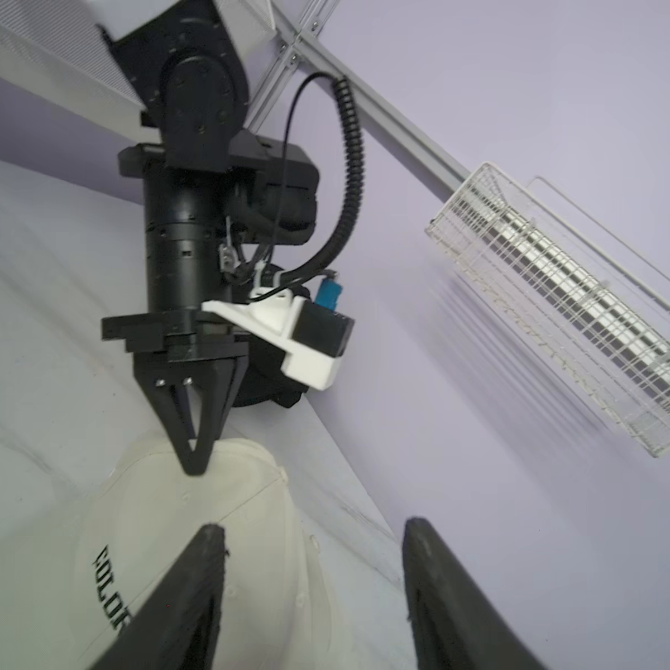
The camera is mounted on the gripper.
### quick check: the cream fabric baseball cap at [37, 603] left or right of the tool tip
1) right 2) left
2

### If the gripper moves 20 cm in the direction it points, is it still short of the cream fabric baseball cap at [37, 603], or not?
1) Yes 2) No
2

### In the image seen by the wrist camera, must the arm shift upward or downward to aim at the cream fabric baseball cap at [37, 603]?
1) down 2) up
1

